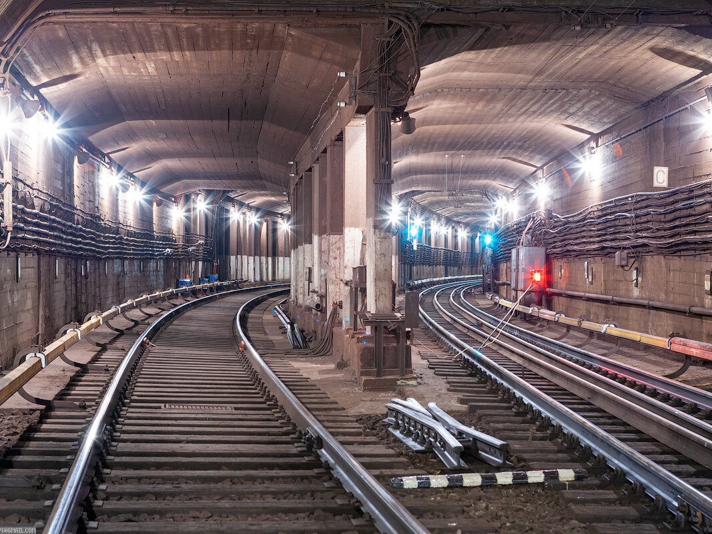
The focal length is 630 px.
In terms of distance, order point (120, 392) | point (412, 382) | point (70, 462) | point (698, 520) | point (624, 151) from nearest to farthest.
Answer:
point (698, 520), point (70, 462), point (120, 392), point (412, 382), point (624, 151)

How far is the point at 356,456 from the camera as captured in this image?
224 inches

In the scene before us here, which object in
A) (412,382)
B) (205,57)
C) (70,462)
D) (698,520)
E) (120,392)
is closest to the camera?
(698,520)

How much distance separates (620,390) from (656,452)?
2.35 metres

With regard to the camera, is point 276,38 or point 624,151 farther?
point 624,151

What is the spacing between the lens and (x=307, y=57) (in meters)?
11.1

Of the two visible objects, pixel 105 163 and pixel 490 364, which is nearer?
pixel 490 364

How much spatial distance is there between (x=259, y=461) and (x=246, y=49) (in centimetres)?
786

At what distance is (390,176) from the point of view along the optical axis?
32.4ft

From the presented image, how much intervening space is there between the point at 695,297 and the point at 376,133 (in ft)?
23.0

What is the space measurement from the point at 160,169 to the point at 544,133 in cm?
1345

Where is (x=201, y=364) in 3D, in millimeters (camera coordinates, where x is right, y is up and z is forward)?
(-2787, -1762, 11458)

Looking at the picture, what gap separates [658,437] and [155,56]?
32.6 ft

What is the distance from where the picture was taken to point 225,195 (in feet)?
112

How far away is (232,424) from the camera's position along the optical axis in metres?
6.90

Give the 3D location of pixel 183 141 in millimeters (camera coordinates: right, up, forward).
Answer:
(-5011, 3647, 18539)

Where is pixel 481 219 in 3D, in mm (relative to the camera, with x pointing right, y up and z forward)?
(10375, 3945, 51884)

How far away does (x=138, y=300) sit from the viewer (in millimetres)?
19887

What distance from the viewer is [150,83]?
12.7 meters

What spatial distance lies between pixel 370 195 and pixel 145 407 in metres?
4.56

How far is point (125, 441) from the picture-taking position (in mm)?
6155

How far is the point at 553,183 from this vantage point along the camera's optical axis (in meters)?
20.8

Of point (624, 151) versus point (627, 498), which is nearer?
point (627, 498)
